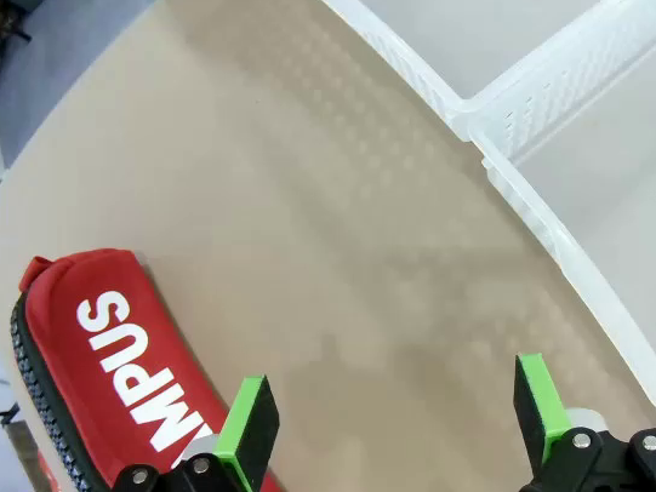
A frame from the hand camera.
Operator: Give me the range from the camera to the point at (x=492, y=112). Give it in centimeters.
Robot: ~17.1 cm
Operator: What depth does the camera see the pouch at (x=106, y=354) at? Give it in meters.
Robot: ~0.233 m
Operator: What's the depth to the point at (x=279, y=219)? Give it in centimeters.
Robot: ~27.0 cm
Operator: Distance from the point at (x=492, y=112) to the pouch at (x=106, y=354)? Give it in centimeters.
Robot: ~24.2 cm
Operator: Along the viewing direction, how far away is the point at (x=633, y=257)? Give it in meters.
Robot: ~0.205 m
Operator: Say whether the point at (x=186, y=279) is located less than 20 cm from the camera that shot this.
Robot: No
